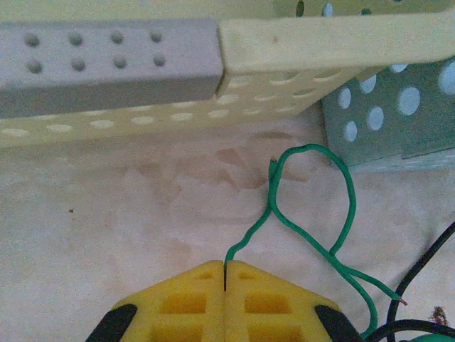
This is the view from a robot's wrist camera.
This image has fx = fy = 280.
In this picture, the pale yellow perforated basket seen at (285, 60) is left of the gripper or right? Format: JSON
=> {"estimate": "right"}
